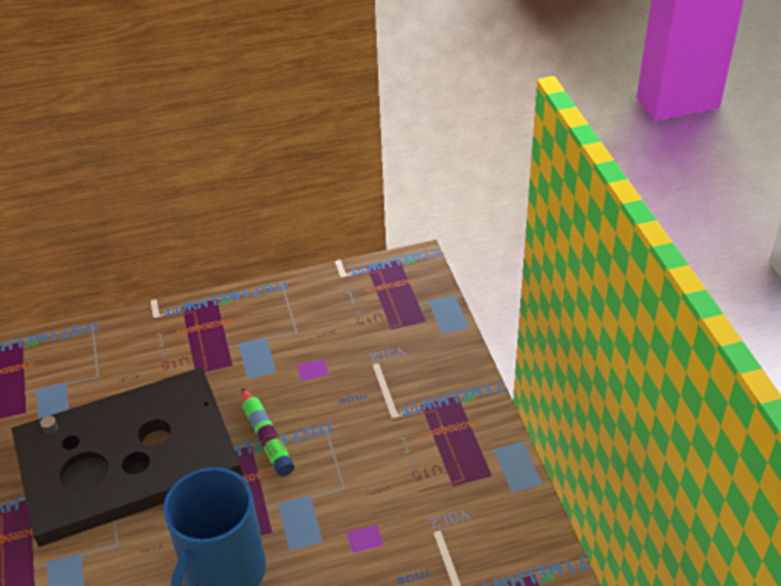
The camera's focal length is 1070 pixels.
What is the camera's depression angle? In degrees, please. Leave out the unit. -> 45
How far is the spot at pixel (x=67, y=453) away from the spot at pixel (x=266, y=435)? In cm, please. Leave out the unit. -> 19.4
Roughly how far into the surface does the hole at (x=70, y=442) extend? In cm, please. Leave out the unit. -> 1.4
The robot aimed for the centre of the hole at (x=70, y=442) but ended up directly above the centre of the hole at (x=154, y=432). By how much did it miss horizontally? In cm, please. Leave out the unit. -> 8.2
